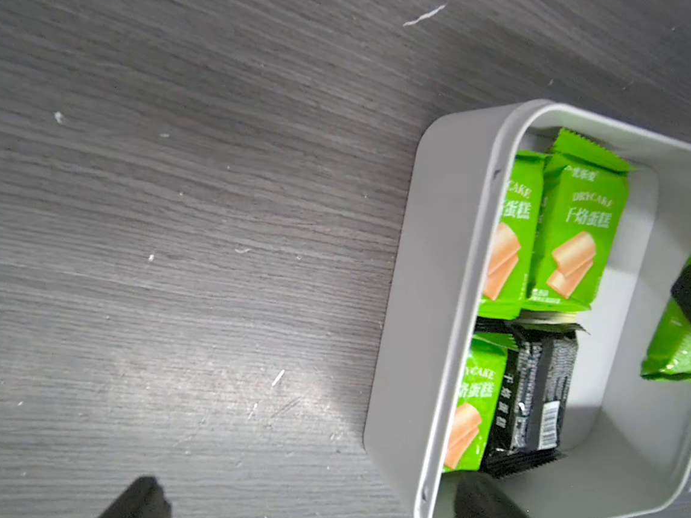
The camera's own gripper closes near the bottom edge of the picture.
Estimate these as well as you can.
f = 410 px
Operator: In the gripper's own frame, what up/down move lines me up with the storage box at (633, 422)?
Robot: 10.7 cm down
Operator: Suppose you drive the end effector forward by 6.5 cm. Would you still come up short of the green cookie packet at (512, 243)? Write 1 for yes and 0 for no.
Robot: 1
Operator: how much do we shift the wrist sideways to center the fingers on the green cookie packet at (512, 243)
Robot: 9.8 cm to the right
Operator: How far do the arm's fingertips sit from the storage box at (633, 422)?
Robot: 27.1 cm
